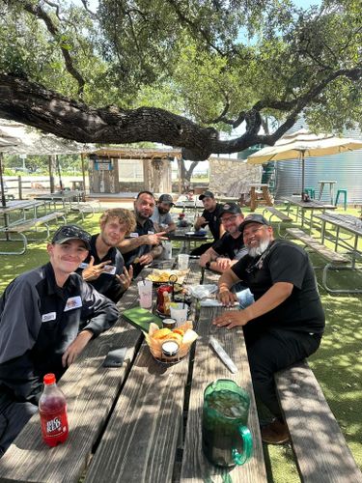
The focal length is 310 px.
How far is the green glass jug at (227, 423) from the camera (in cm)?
122.0
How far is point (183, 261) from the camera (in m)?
3.80
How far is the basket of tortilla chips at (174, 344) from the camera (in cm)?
188.6
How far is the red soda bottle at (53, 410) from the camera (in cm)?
130.9
